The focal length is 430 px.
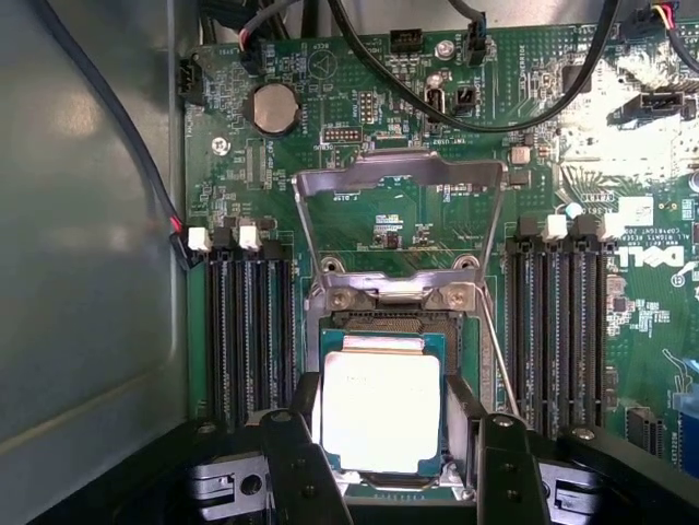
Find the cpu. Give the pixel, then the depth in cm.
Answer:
(382, 410), 13.6 cm

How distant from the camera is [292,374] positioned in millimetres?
181

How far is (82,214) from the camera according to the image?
126mm

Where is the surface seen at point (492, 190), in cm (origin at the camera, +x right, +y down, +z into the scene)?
(5.8, -3.1, 17.4)

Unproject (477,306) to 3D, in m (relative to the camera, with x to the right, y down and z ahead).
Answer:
(0.052, 0.016, 0.173)

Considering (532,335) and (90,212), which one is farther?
(532,335)

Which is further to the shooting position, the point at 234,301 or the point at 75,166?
the point at 234,301

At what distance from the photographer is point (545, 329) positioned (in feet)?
0.558

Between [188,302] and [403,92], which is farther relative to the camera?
[188,302]

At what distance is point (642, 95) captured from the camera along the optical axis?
0.158 metres

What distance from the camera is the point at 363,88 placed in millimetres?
177

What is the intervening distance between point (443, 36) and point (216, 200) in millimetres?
116

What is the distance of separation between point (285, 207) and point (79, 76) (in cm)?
8.3

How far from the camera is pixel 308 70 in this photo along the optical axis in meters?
0.179

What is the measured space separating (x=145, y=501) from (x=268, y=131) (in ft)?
0.459

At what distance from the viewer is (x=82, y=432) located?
0.414 ft

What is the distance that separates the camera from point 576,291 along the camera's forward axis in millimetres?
169

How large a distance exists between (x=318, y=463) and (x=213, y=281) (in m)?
0.116
